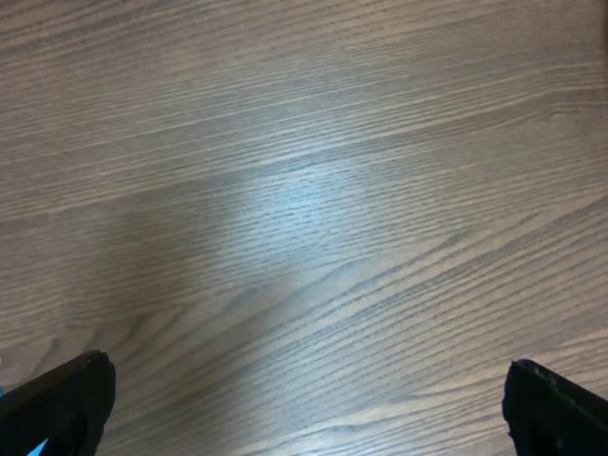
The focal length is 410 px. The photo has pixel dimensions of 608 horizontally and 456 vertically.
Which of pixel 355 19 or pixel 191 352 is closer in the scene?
pixel 191 352

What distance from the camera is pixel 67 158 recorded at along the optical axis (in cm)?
30.8

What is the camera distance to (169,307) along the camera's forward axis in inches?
12.38

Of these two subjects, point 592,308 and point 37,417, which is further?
point 592,308

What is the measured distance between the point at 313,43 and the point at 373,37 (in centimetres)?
5.2

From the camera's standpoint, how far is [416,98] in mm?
349

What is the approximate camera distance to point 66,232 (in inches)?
12.04

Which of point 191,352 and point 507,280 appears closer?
point 191,352

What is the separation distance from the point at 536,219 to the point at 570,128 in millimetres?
92

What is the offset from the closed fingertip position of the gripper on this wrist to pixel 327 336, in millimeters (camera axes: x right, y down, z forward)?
(18, 53, 236)

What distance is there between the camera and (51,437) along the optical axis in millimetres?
76

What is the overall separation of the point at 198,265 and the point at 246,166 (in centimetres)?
8.6

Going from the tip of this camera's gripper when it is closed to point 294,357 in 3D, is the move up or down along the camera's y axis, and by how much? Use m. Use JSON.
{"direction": "down", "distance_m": 0.069}

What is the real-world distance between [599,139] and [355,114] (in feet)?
0.772

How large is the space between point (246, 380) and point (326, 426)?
0.246 ft

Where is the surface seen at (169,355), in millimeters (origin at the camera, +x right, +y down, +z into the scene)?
(-102, 97, 313)

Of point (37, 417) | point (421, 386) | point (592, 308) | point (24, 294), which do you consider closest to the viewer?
point (37, 417)

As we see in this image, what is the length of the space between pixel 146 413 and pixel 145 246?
126 mm

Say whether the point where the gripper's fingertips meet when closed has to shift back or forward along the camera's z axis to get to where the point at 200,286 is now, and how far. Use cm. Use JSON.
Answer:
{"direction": "forward", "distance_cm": 22.3}

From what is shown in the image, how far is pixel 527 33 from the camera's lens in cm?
36.7

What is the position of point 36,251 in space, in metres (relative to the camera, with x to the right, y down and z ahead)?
(-0.196, 0.017, 0.302)

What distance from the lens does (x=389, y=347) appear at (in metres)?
0.338

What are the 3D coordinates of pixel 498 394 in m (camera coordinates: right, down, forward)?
(0.169, 0.145, 0.351)

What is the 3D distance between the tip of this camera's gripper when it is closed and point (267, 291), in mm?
233

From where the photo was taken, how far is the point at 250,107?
32.8cm

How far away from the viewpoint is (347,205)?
337 millimetres

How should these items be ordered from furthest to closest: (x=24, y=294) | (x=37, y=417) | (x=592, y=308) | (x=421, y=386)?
(x=592, y=308) → (x=421, y=386) → (x=24, y=294) → (x=37, y=417)
